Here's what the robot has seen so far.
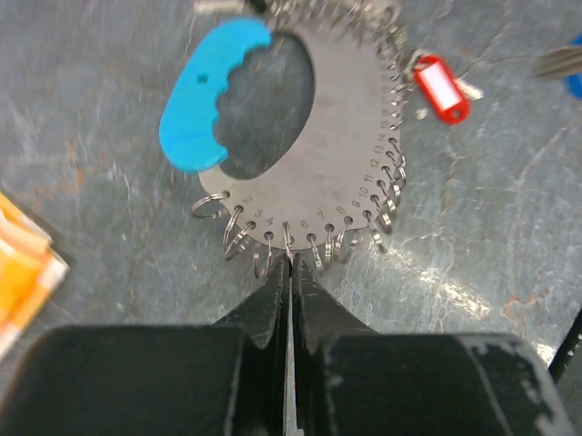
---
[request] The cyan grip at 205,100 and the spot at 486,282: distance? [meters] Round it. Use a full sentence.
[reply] A straight line from the cyan grip at 205,100 to the spot at 486,282 would be 0.20 m long.
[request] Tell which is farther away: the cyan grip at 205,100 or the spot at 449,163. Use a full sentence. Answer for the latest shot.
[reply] Of the cyan grip at 205,100 and the spot at 449,163, the one sitting further away is the spot at 449,163.
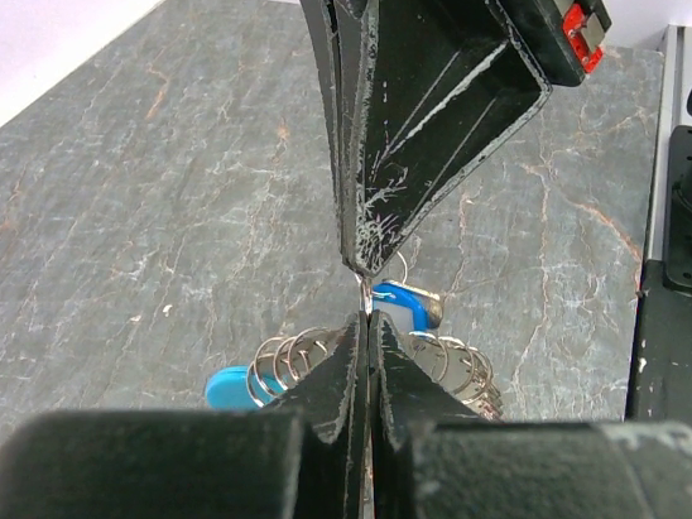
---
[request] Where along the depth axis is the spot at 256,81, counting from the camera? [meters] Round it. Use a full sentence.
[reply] Relative to the camera, the spot at 256,81 sits at a depth of 0.60 m.
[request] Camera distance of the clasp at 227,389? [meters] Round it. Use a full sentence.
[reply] From the lens, the clasp at 227,389 is about 0.20 m away.
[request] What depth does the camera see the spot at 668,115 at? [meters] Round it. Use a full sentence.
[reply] The spot at 668,115 appears at a camera distance of 0.49 m.
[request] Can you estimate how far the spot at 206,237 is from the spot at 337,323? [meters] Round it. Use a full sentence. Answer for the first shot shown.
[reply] A string stretched from the spot at 337,323 to the spot at 206,237 would measure 0.14 m.
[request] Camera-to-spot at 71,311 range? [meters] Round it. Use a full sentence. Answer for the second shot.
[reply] The spot at 71,311 sits 0.42 m from the camera.
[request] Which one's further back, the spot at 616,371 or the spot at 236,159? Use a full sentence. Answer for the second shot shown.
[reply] Of the spot at 616,371 and the spot at 236,159, the one farther from the camera is the spot at 236,159.
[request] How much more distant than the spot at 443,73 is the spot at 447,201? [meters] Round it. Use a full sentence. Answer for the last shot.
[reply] The distance from the camera to the spot at 447,201 exceeds that to the spot at 443,73 by 0.31 m.
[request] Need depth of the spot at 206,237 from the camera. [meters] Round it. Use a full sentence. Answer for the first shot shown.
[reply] The camera sees the spot at 206,237 at a depth of 0.21 m.
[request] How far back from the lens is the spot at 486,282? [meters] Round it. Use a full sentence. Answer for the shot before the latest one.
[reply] The camera is separated from the spot at 486,282 by 0.22 m.
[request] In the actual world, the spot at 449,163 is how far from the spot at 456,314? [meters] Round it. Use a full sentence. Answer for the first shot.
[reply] Taking depth into account, the spot at 449,163 and the spot at 456,314 are 0.09 m apart.
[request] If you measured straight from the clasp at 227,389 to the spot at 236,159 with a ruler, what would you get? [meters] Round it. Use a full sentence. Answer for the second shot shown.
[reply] As the crow flies, the clasp at 227,389 to the spot at 236,159 is 0.36 m.
